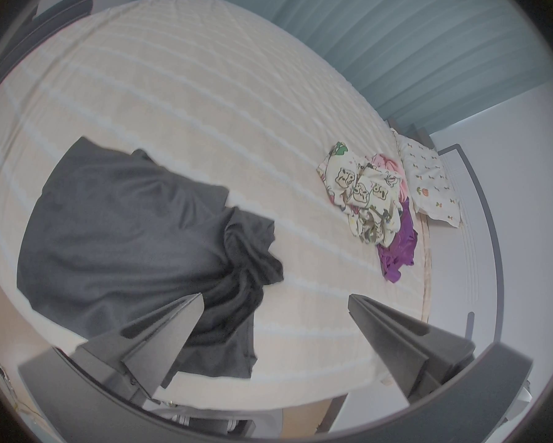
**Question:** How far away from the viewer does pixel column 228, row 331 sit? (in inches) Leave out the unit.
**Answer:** 6.1

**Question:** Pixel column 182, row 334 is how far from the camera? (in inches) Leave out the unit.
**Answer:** 2.7

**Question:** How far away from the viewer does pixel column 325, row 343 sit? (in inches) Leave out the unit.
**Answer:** 9.4

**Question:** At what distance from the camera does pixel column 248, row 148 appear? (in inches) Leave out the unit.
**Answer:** 9.7

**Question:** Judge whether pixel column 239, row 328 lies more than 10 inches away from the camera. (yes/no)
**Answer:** no

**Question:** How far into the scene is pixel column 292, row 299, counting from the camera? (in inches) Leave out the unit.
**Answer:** 9.0

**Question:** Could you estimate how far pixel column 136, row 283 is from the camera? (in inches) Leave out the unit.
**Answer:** 4.7

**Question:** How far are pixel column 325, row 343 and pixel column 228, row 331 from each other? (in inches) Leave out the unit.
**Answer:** 7.5

